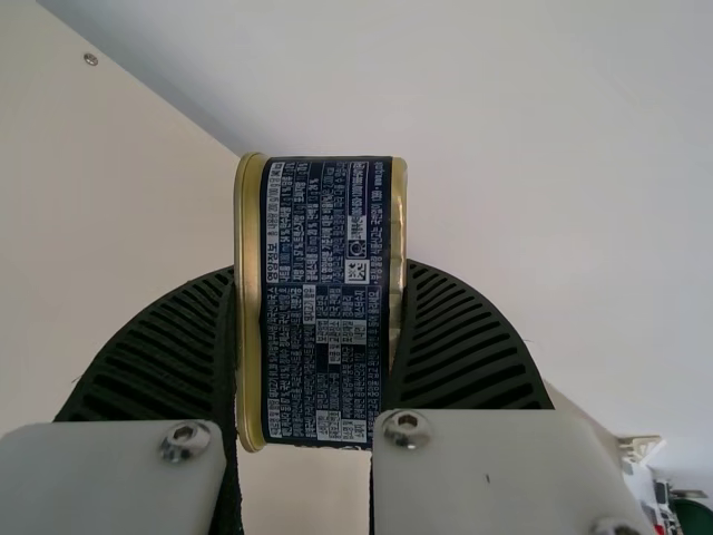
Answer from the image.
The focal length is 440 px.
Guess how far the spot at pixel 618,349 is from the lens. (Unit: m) 0.959 m.
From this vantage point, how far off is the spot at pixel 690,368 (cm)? Maybe 96.4 cm.
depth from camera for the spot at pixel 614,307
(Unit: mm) The camera is 857 mm from the spot at pixel 614,307.
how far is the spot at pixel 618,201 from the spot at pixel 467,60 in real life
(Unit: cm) I'd say 31.9 cm.
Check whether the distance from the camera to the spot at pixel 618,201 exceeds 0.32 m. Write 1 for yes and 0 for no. 1
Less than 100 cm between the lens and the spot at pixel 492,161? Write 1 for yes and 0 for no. 1
